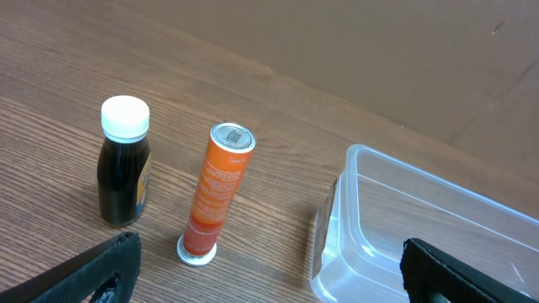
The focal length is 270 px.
The real-world width of the tube is close to 25 mm.
The bottle appears at a camera distance of 190 mm.
